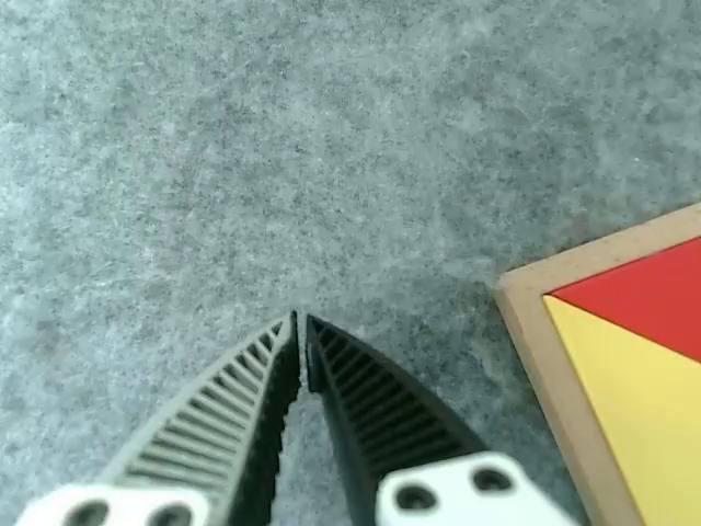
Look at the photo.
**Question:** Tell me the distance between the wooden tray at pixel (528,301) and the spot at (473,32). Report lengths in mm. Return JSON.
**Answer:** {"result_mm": 78}

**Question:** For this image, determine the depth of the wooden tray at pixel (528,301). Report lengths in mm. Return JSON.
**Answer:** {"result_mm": 130}

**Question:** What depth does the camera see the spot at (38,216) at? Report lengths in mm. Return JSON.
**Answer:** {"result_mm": 135}

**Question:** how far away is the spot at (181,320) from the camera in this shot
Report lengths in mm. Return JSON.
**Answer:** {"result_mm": 133}

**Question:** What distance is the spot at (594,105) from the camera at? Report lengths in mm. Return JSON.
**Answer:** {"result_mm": 142}

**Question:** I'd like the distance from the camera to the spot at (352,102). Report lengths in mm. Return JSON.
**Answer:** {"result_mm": 141}

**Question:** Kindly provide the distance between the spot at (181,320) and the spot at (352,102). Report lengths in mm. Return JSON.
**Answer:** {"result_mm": 76}

